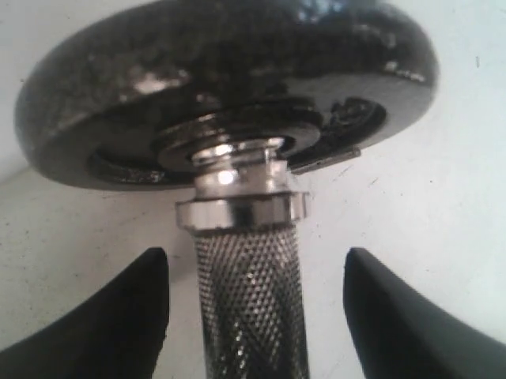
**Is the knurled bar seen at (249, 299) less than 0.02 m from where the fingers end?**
nope

